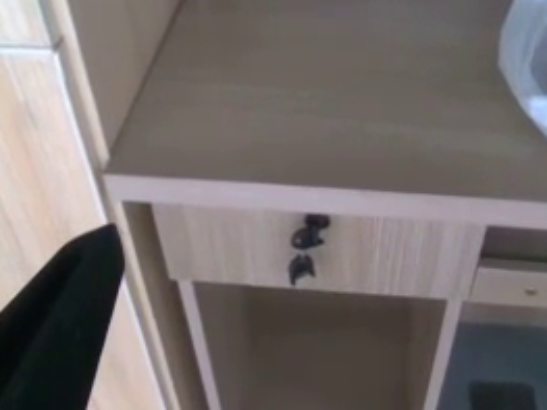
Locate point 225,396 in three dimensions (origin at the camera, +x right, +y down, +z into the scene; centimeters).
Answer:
(-5.9, 24.1, 84.2)

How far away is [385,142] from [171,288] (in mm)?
282

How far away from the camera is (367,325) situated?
1.070m

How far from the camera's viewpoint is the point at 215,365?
0.781 meters

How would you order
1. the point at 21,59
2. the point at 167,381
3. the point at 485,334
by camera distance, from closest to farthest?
the point at 21,59 → the point at 167,381 → the point at 485,334

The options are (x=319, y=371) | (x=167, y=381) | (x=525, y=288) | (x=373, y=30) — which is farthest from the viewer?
(x=319, y=371)

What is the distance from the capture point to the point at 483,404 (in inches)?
42.07

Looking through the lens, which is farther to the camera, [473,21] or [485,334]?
[485,334]

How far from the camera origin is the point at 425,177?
53.9 centimetres

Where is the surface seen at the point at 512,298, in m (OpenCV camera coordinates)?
(0.220, 0.086, 0.609)

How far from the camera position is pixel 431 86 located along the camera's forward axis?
2.046 feet

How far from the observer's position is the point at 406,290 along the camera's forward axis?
620 millimetres

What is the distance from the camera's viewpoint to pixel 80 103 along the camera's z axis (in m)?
0.522

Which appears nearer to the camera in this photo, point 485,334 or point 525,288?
point 525,288

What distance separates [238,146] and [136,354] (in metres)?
0.272

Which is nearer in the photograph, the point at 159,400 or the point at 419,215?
the point at 419,215

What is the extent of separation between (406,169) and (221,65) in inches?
8.32

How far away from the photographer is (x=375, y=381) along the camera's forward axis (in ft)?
3.292

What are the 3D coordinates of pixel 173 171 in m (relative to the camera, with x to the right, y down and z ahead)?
(-0.077, -0.024, 0.549)

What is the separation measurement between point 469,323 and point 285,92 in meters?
0.722

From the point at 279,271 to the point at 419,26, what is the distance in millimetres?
287

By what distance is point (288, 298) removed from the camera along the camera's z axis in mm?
1112

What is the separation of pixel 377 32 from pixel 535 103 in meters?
0.223
